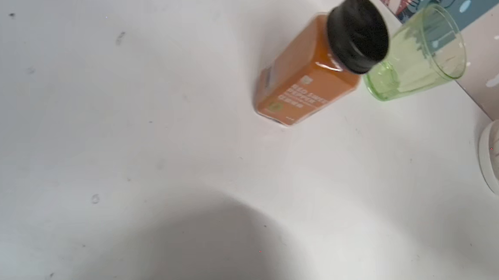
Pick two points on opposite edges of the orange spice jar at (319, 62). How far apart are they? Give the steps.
True size ≈ 5.4 cm
Opposite edges: (294, 38), (350, 91)
Size in the image = √((350 − 294)² + (91 − 38)²) = 77 px
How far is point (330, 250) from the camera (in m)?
0.275
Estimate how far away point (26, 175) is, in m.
0.173
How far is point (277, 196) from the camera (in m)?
0.256
